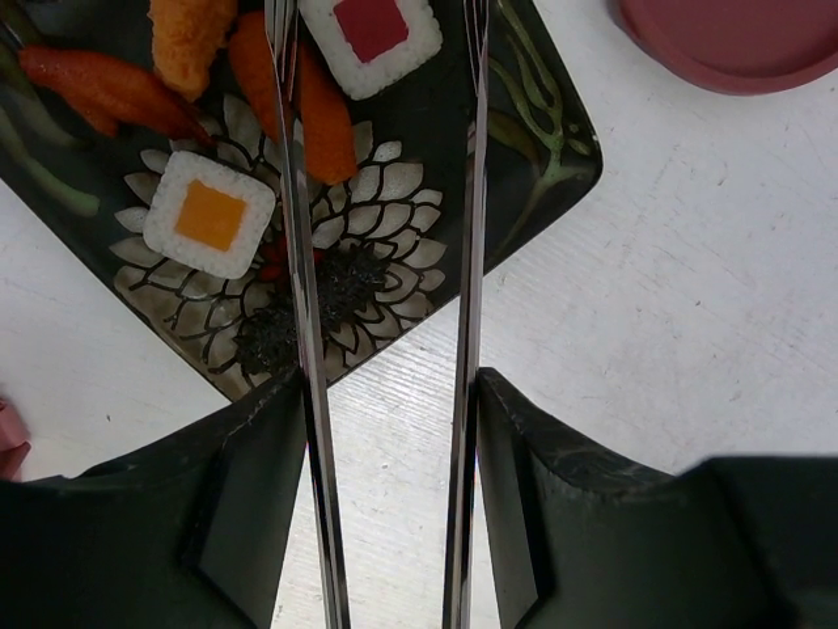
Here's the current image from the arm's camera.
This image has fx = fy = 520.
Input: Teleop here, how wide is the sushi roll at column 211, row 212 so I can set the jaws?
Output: 4.0 cm
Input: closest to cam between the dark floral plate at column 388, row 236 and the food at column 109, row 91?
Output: the food
